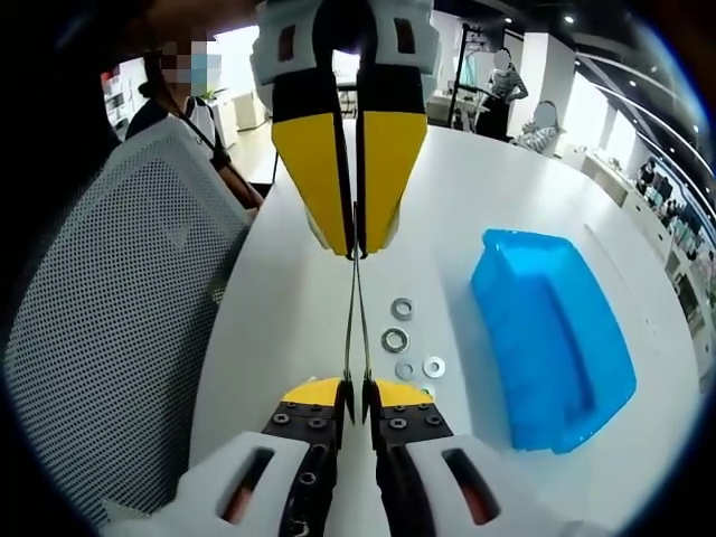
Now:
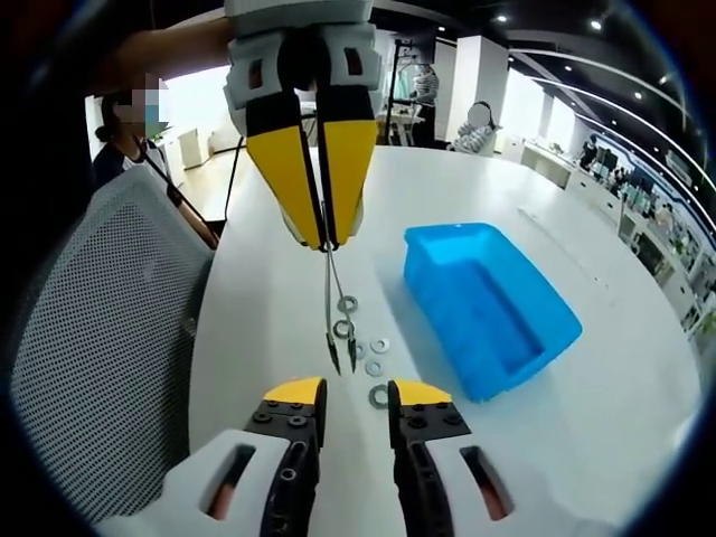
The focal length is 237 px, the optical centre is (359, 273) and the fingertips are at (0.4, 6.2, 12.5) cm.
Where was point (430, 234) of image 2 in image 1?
[509, 240]
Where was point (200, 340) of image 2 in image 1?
[223, 315]
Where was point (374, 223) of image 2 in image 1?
[439, 213]
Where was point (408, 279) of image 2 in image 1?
[476, 288]
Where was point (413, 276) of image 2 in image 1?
[481, 286]
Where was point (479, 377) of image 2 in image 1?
[531, 426]
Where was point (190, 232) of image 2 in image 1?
[227, 194]
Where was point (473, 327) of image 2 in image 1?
[537, 361]
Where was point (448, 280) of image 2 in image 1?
[519, 297]
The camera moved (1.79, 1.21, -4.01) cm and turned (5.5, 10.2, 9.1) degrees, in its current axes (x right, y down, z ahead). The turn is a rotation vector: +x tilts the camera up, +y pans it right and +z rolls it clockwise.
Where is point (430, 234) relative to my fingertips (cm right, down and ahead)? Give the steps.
In image 1: (509, 240)
Lens distortion: too large to triangulate
Depth ≈ 23.0 cm
Right of the camera ≈ 7.1 cm
Down from the camera ≈ -4.0 cm
From the fingertips = (right, down, depth) − fingertips = (7.1, -4.0, 23.0) − (0.4, 6.2, 12.5) = (6.7, -10.2, 10.5) cm
Is that point where the fingertips would close? no
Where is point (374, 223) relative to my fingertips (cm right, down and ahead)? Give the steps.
In image 1: (439, 213)
Lens distortion: too large to triangulate
Depth ≈ 32.6 cm
Right of the camera ≈ 2.0 cm
Down from the camera ≈ -7.1 cm
From the fingertips = (right, down, depth) − fingertips = (2.0, -7.1, 32.6) − (0.4, 6.2, 12.5) = (1.6, -13.3, 20.1) cm
Is that point where the fingertips would close? no
